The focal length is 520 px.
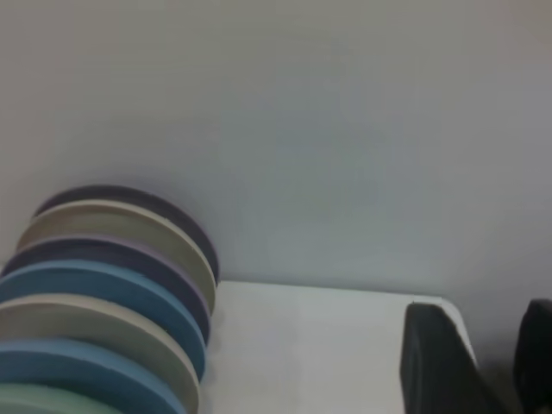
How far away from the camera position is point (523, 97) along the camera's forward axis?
1.568 feet

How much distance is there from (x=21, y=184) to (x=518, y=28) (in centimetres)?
51.2

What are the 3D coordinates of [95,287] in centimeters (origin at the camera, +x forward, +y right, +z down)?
(40.7, -13.6, 5.9)

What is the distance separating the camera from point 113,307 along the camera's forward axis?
39.3 cm

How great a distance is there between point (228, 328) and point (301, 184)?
196 millimetres

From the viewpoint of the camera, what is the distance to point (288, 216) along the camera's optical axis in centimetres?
59.5

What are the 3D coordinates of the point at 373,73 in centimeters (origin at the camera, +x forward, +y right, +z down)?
(47.1, 9.1, -12.3)

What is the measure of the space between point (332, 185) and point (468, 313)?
11.26 inches

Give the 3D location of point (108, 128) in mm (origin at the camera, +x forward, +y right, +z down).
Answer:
(524, -162, -82)

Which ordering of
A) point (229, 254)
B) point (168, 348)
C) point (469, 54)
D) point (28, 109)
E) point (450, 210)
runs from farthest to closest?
point (229, 254) → point (450, 210) → point (28, 109) → point (469, 54) → point (168, 348)

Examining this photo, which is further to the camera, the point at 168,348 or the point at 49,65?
the point at 49,65

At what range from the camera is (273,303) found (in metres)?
0.658

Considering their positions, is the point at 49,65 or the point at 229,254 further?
the point at 229,254

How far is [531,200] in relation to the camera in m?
0.559

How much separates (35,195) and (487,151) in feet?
1.582

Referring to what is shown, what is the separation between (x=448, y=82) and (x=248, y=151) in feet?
0.656

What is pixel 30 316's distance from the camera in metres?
0.383

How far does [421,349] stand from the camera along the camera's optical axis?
0.104 meters

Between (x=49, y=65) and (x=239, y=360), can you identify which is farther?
(x=239, y=360)

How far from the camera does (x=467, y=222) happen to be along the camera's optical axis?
0.585m

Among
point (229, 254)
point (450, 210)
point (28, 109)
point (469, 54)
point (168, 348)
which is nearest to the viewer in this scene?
point (168, 348)

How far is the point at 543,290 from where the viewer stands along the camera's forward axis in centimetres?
65.3

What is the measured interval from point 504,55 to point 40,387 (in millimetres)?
439
